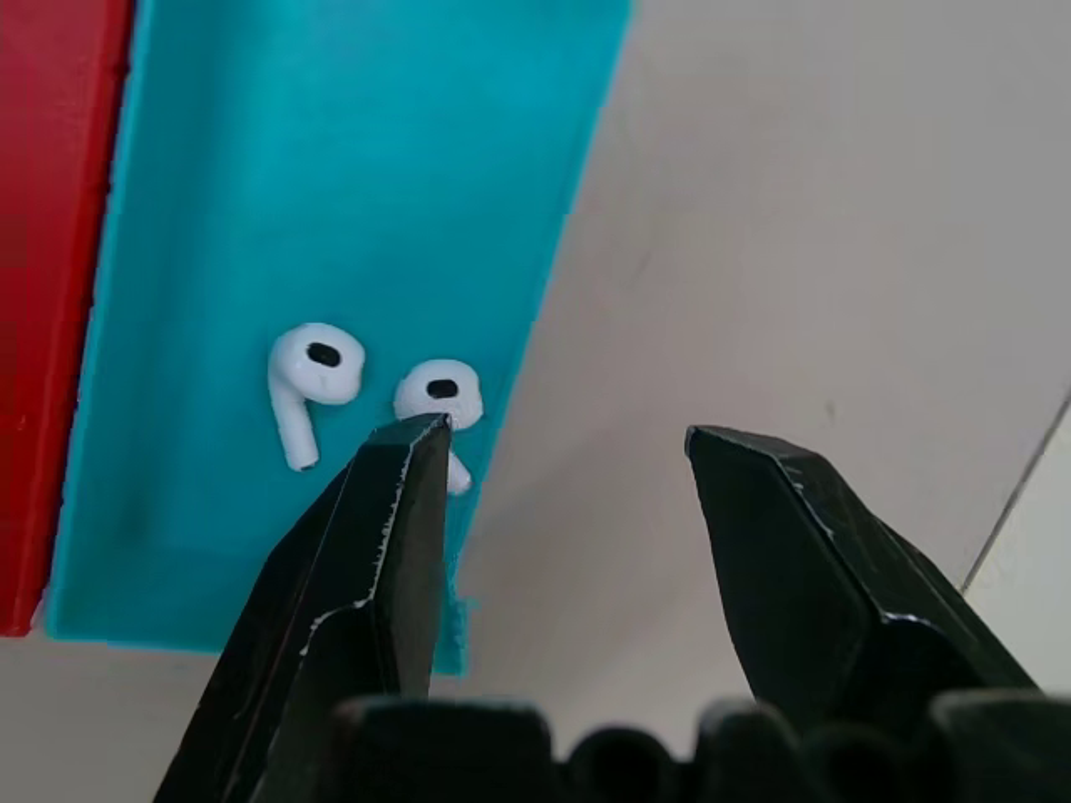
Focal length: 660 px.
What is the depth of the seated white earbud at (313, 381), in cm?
13.4
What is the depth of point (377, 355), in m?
0.138
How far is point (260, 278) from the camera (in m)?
0.128
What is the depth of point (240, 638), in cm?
6.1
